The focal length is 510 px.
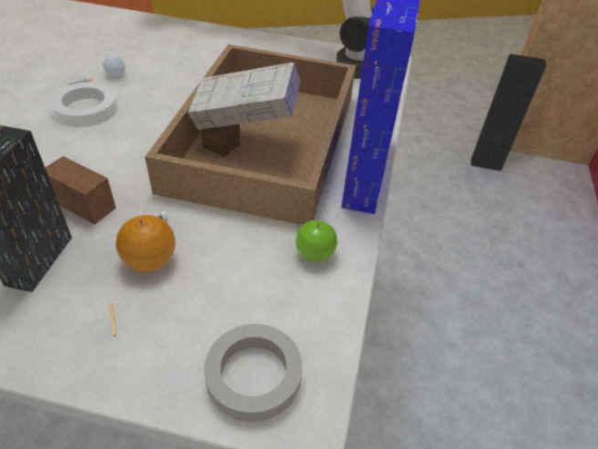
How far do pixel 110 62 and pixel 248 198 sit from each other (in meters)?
0.484

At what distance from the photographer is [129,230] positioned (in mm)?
670

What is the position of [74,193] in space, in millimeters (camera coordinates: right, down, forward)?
(-321, -44, 740)

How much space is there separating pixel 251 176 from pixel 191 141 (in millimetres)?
213

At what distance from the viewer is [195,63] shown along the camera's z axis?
1121 millimetres

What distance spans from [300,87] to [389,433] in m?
1.008

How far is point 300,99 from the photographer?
103.6cm

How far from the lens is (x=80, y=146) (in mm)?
897

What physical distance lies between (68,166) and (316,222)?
0.379 m

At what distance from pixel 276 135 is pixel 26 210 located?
0.452 metres

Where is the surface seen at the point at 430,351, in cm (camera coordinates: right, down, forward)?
(43.0, 41.4, 166.4)

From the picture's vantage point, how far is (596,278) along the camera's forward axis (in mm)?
1920

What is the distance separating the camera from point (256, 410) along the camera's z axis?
55.5 centimetres

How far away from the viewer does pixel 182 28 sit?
4.043ft

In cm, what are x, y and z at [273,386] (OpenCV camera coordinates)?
(-3.0, 19.0, 60.1)

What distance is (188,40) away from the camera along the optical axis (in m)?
1.192

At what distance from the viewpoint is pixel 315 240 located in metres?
0.701

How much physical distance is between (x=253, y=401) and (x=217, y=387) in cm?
4.4
